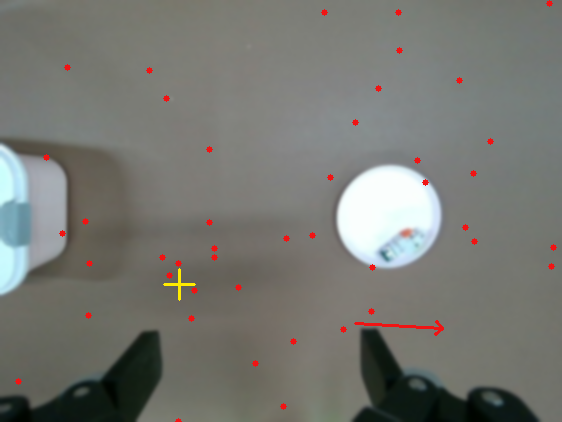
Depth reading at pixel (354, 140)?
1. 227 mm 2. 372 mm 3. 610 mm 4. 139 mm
3
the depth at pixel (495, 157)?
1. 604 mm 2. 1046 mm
1
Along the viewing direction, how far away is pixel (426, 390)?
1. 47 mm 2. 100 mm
2
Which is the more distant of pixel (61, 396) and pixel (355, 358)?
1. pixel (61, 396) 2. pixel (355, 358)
2
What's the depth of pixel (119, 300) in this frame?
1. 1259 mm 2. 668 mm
2
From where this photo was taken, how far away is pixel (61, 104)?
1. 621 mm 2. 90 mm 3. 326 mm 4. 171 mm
1
